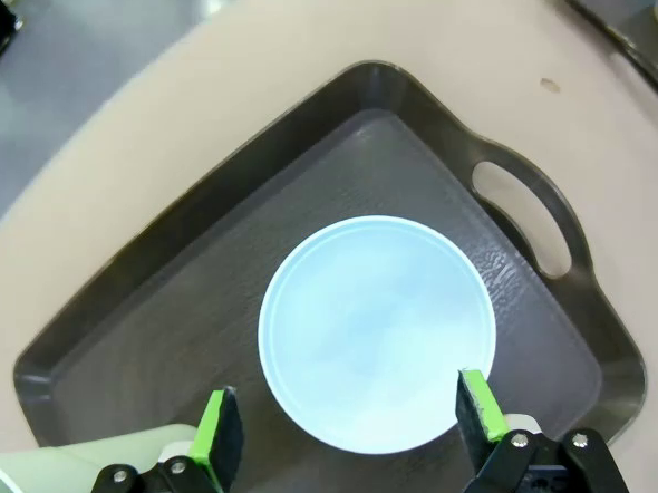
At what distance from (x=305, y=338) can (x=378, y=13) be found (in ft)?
0.826

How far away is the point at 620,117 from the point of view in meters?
0.237

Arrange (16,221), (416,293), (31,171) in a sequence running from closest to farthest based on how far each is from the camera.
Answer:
(416,293) < (16,221) < (31,171)

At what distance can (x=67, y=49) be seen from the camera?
1.555 metres

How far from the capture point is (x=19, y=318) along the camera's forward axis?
29.1 centimetres

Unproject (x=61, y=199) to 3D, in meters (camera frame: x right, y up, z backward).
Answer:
(-0.237, 0.042, -0.304)

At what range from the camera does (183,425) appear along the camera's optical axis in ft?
0.757

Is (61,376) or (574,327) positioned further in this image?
(61,376)

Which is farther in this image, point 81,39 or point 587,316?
point 81,39

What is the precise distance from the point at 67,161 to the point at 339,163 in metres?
0.250

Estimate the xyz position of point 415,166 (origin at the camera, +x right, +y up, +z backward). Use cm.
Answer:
(5.6, 5.1, -25.4)

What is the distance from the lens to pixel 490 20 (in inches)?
10.56

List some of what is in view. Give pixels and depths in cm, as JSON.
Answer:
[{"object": "round light blue bowl", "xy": [376, 335], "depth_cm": 18.9}, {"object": "dark rectangular tray", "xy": [129, 339], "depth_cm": 26.3}]

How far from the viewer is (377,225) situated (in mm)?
195

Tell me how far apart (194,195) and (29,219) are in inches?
8.03

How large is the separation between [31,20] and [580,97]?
276.7cm

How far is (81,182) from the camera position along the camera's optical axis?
303 millimetres

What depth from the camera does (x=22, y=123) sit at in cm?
151.3
